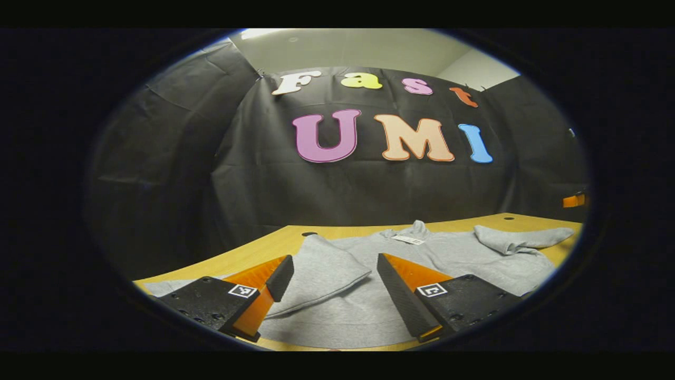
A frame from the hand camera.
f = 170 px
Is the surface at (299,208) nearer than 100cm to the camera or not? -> Yes.
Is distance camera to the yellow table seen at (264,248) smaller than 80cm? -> Yes.
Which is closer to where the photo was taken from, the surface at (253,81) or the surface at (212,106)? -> The surface at (212,106).
